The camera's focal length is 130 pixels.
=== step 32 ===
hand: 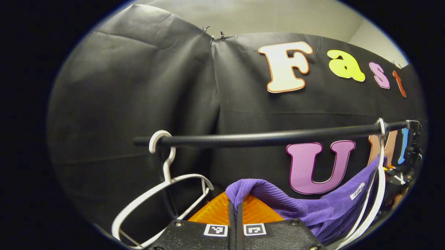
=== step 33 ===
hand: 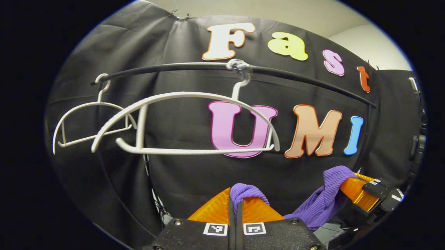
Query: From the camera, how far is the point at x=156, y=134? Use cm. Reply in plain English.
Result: In this image, the depth of the point at x=156, y=134 is roughly 60 cm.
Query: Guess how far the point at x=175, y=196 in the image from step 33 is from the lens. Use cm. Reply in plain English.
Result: From where the picture was taken, the point at x=175, y=196 in the image from step 33 is about 61 cm away.
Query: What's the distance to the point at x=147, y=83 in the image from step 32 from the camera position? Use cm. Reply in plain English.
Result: The point at x=147, y=83 in the image from step 32 is at a depth of 30 cm.
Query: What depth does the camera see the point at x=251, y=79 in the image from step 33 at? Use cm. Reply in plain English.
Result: The camera depth at the point at x=251, y=79 in the image from step 33 is 54 cm.
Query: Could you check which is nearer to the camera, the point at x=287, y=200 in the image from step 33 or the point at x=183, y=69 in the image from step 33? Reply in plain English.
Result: From the camera's viewpoint, the closer of the point at x=287, y=200 in the image from step 33 and the point at x=183, y=69 in the image from step 33 is the point at x=183, y=69 in the image from step 33.
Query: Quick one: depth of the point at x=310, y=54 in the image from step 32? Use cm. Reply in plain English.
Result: From the lens, the point at x=310, y=54 in the image from step 32 is about 44 cm away.
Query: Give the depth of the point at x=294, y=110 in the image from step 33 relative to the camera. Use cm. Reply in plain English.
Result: The distance between the camera and the point at x=294, y=110 in the image from step 33 comes out to 48 cm.
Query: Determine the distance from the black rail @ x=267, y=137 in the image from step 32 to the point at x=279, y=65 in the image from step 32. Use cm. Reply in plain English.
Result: Going straight from the black rail @ x=267, y=137 in the image from step 32 to the point at x=279, y=65 in the image from step 32 covers 55 cm.
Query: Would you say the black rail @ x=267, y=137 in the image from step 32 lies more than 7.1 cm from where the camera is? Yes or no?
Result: Yes.
